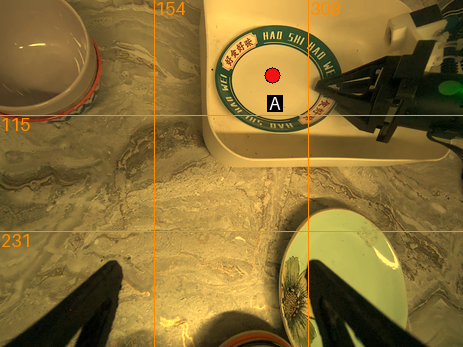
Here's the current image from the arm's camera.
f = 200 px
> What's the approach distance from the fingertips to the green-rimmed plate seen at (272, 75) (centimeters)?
about 28.9 centimetres
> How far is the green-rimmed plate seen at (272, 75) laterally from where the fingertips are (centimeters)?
right 9.9 centimetres
